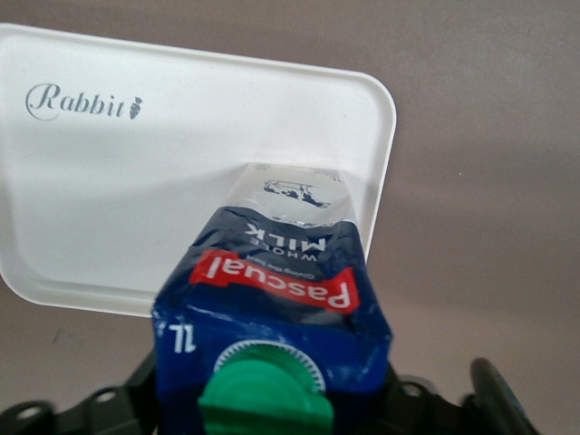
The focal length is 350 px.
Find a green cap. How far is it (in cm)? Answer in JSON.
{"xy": [263, 391], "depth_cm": 9.2}
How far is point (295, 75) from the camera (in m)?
0.255
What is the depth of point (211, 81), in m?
0.257
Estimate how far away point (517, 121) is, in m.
0.267
